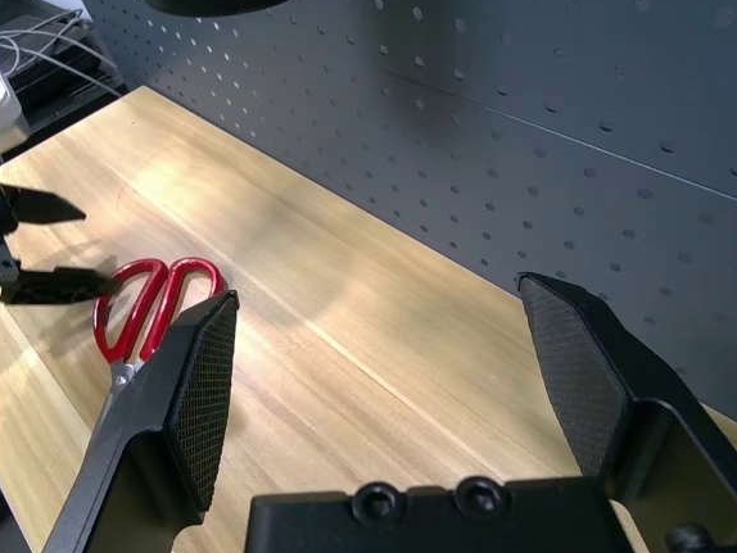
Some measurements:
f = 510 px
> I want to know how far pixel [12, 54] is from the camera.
It's about 65.8 centimetres away.
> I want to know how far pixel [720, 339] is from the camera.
It's about 22.6 centimetres away.
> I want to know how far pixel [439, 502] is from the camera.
It's about 6.3 centimetres away.
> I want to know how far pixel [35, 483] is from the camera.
It's about 26.2 centimetres away.
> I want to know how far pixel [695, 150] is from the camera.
It's about 17.9 centimetres away.
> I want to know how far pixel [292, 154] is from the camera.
It's about 38.5 centimetres away.
